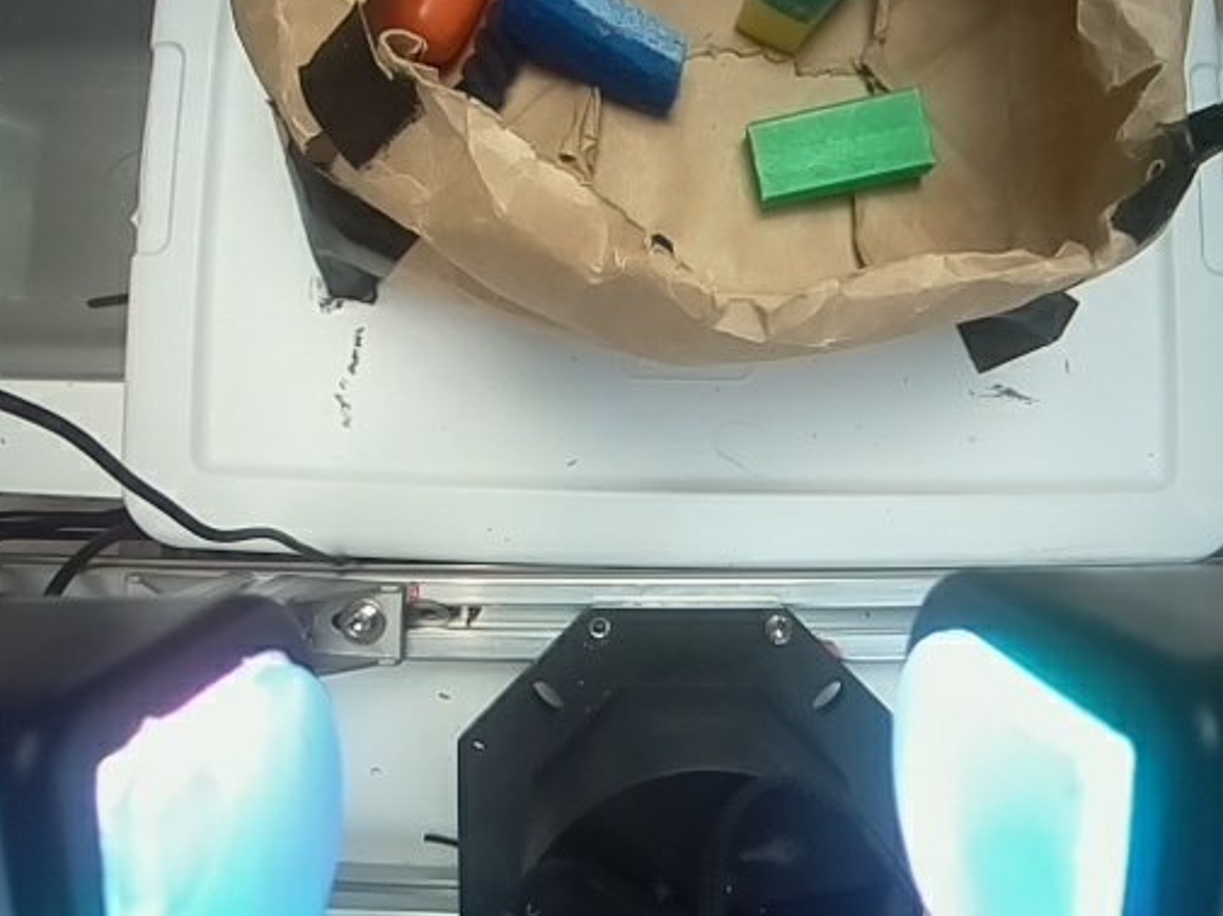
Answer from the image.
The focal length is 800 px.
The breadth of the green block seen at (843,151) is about 3.1 centimetres.
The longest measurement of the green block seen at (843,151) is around 6.1 centimetres.
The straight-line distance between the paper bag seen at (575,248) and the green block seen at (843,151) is 14.7 centimetres.
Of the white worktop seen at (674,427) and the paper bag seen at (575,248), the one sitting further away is the white worktop.
